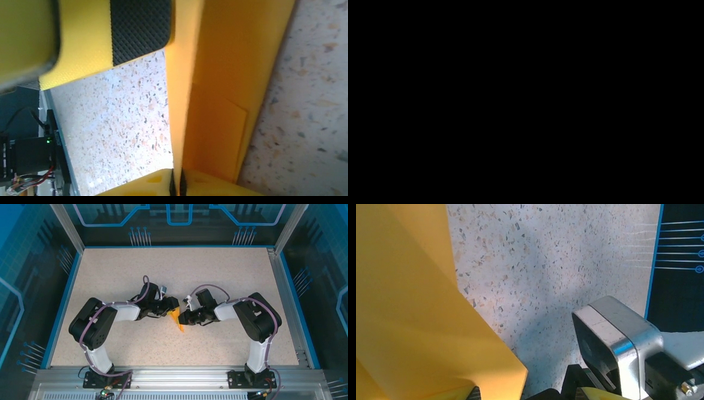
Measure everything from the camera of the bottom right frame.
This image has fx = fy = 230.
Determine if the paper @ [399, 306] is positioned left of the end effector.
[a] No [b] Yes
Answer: b
